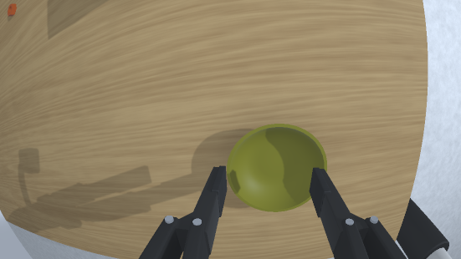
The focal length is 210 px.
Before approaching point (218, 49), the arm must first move 4.4 cm to the left and 9.6 cm up.
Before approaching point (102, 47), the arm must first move 17.8 cm to the left and 11.4 cm up.
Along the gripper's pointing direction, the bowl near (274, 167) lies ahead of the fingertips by 5.6 cm.
